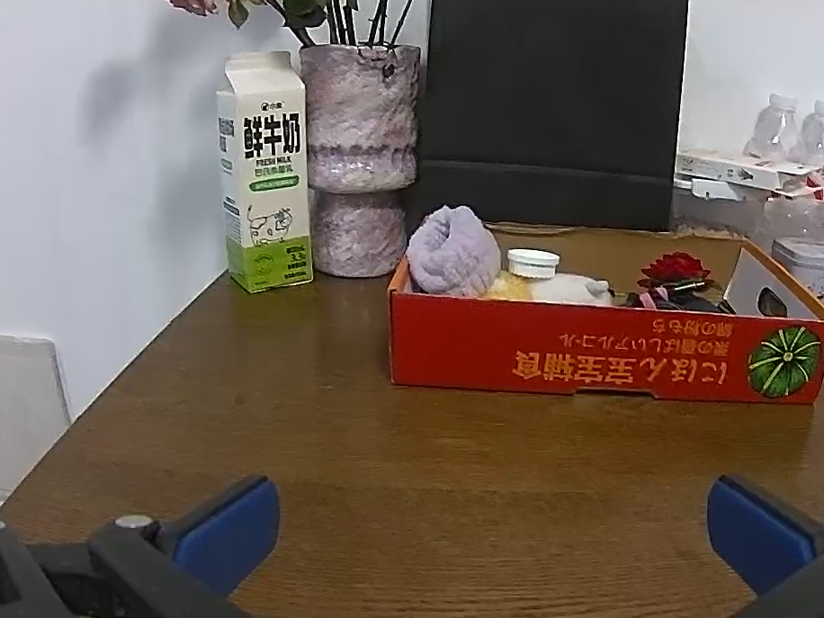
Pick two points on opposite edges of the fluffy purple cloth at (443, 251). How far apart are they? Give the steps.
Physical span ≈ 7.0 cm
Edges: (407, 251), (499, 251)
Span in pixels = 499 - 407 = 92 px
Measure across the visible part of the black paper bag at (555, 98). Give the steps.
Physical span ≈ 24.9 cm
Edges: (426, 87), (678, 110)
Span in pixels = √((678 - 426)² + (110 - 87)²) = 253 px
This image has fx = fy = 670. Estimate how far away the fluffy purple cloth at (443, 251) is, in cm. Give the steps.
Depth = focal length × physical span / span in pixels = 670 × 7.0 / 92 = 51.0 cm
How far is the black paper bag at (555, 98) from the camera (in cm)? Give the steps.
Depth = focal length × physical span / span in pixels = 670 × 24.9 / 253 = 65.9 cm
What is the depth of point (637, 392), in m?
0.484
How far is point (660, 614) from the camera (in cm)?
28.1
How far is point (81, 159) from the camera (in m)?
0.750
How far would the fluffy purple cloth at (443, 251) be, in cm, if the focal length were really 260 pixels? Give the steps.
Depth = focal length × physical span / span in pixels = 260 × 7.0 / 92 = 19.8 cm
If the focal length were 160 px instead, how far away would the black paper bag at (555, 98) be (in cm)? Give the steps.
Depth = focal length × physical span / span in pixels = 160 × 24.9 / 253 = 15.7 cm
